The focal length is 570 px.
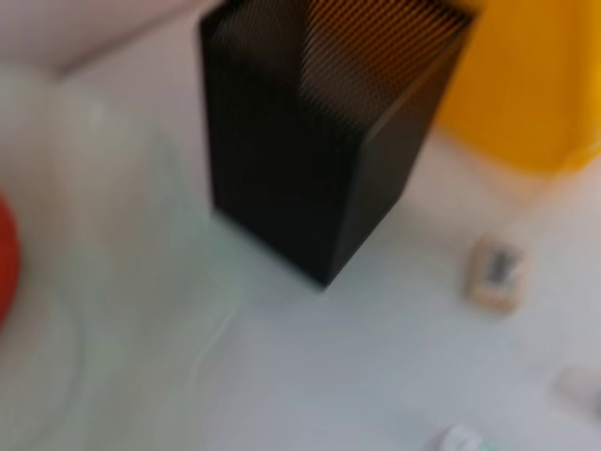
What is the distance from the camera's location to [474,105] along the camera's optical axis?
30.0 centimetres

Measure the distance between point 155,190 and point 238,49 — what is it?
10.4 centimetres

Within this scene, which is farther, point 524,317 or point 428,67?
point 524,317

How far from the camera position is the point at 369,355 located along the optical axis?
259 millimetres

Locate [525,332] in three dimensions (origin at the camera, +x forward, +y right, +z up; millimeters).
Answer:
(269, 108, -49)

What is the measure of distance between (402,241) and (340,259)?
45mm

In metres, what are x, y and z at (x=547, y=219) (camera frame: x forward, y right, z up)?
(0.303, 0.132, 0.005)

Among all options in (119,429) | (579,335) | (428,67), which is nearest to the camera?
(428,67)

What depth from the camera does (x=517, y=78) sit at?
266 mm

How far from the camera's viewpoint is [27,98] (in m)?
0.252

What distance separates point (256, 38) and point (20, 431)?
0.181 meters

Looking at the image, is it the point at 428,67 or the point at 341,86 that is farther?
the point at 341,86

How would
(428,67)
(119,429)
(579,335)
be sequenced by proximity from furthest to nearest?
1. (579,335)
2. (119,429)
3. (428,67)

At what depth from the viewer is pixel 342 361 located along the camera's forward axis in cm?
25.7

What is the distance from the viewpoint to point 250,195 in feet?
0.833

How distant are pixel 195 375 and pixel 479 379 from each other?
12.5 cm

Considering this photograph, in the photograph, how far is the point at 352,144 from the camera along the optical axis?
187 millimetres

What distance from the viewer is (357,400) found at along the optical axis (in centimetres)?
24.8

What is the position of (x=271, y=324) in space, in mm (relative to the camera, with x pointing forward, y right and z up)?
(263, -10, -44)

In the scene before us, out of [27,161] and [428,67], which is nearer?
[428,67]

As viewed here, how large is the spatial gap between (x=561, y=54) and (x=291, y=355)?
172 mm

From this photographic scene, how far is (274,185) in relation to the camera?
0.770 ft

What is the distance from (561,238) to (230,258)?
0.169 metres
